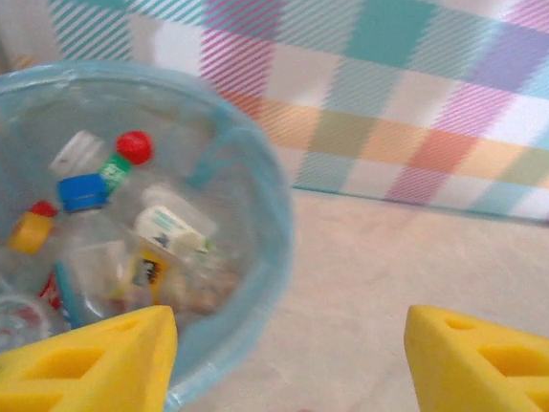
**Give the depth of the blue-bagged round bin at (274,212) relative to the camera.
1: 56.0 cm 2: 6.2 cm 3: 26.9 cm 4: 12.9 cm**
3

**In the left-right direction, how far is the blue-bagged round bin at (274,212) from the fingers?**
1.0 cm left

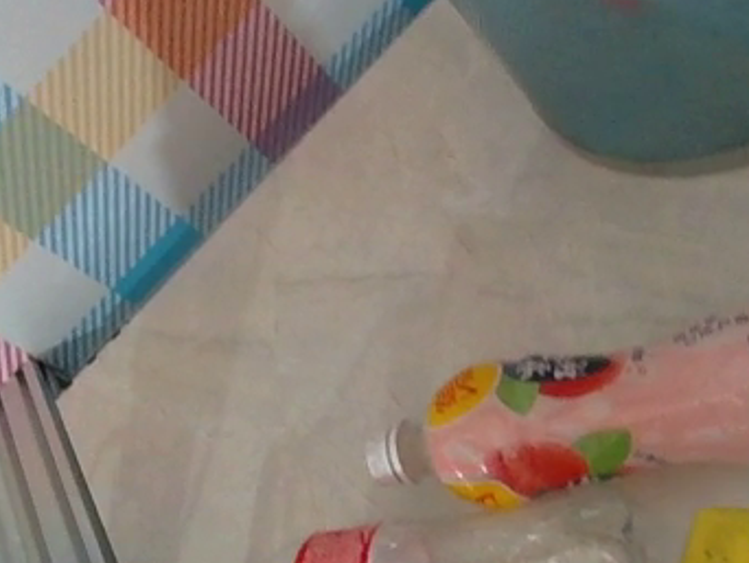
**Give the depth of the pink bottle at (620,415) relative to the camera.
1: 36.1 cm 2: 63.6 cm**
1

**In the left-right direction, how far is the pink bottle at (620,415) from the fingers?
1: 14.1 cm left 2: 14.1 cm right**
2

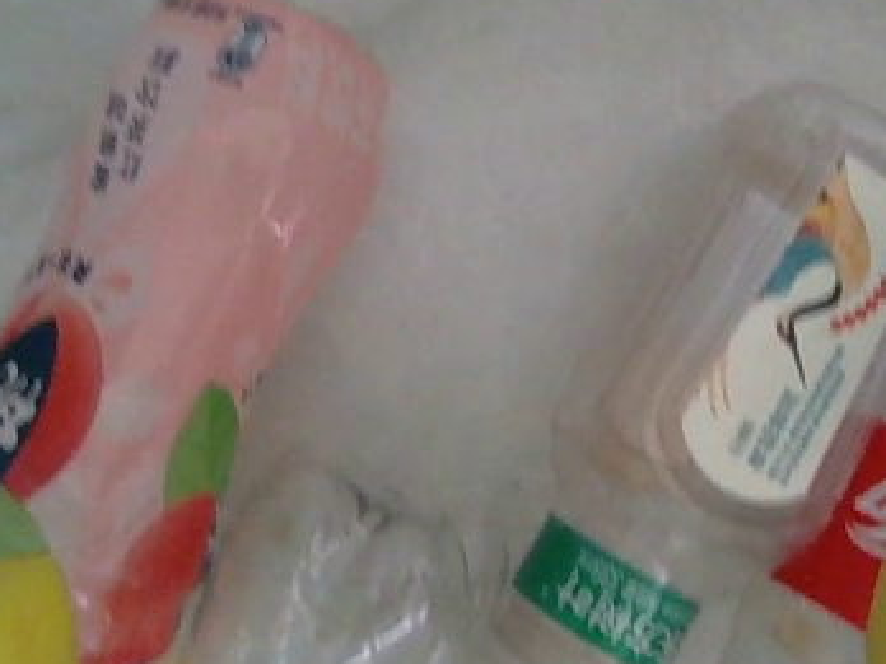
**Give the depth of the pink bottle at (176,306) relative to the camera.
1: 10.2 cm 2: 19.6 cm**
2

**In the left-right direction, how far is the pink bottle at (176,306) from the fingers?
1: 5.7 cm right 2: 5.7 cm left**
2

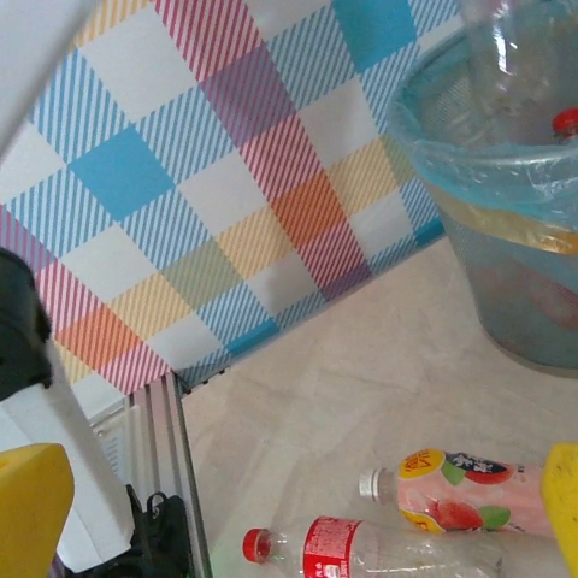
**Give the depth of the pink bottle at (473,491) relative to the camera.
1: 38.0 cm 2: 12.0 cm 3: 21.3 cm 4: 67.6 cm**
1

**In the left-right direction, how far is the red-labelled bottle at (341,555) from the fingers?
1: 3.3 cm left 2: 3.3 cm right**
2

